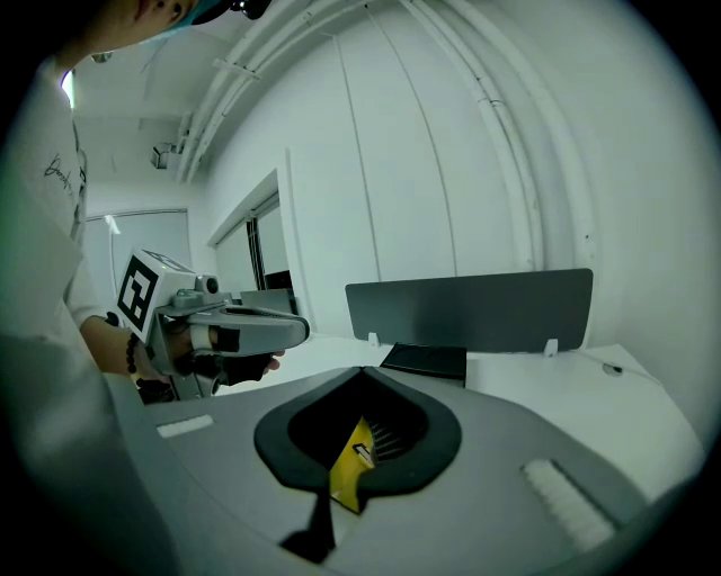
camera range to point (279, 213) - 1.244 metres
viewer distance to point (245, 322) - 0.126 metres
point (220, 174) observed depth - 1.493 metres
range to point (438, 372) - 0.336 metres
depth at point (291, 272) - 0.969 metres
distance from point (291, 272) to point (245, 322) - 0.908 metres
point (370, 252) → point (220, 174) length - 2.263 metres
